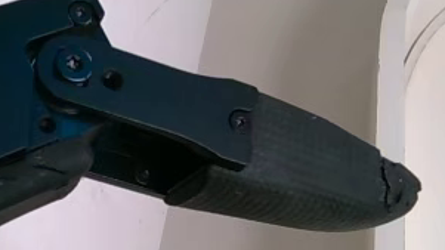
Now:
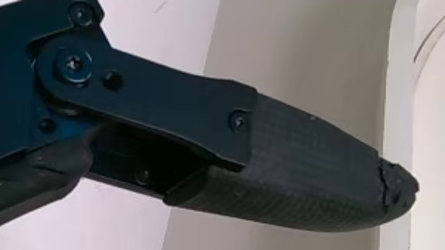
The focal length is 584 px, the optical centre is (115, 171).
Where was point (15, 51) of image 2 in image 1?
on the gripper
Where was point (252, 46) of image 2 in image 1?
[244, 51]
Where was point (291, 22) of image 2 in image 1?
[283, 26]
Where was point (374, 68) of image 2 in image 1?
[366, 71]
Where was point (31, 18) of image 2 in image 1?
on the gripper
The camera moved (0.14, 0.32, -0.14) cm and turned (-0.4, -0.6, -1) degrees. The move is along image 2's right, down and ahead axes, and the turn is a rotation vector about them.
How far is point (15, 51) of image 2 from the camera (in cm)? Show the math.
Same point in image 1: it moves with the camera, so can't triangulate
Depth ≈ 8.4 cm
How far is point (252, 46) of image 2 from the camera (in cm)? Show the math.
Same point in image 1: (244, 51)
Lens distortion: small
Corrected for the turn = (244, 51) rotated by (0.4, 0.6, 1) degrees = (253, 49)
Disparity in y = 49 - 46 = 3 px, too small to triangulate
Depth ≈ 78.3 cm
